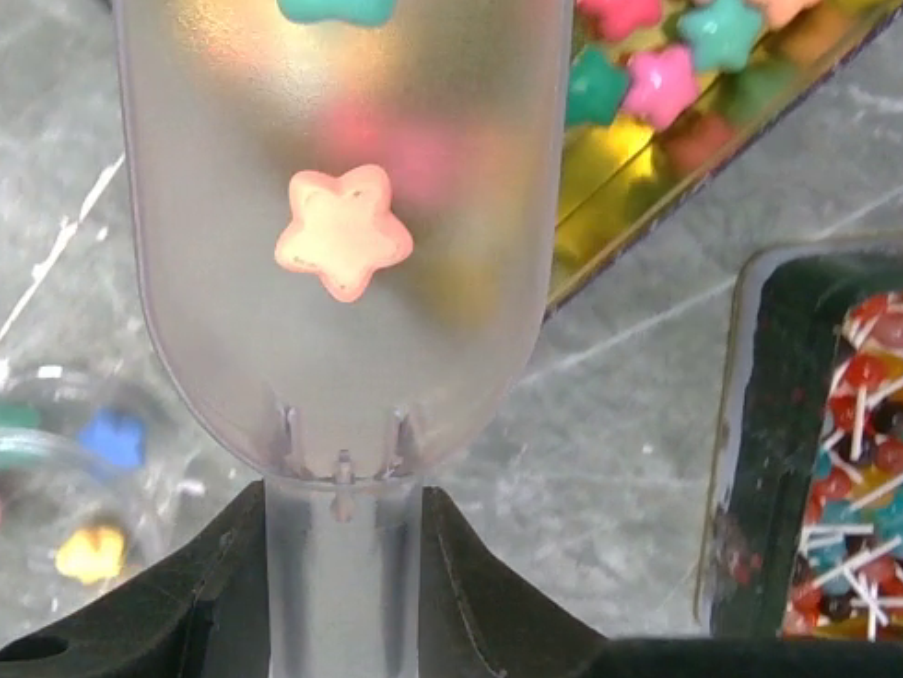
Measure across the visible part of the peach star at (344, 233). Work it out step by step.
Real size ≈ 1.7 cm
Edges: (277, 240), (405, 228)
Apparent size = √((405 − 277)² + (240 − 228)²) = 129 px
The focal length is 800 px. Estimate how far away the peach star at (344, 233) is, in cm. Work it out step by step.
Distance = focal length × real size / apparent size = 800 × 1.7 / 129 = 10.5 cm
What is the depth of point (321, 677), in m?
0.127
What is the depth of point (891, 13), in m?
0.196
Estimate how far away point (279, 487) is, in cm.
12.0
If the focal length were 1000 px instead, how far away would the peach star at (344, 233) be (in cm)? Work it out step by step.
Distance = focal length × real size / apparent size = 1000 × 1.7 / 129 = 13.2 cm
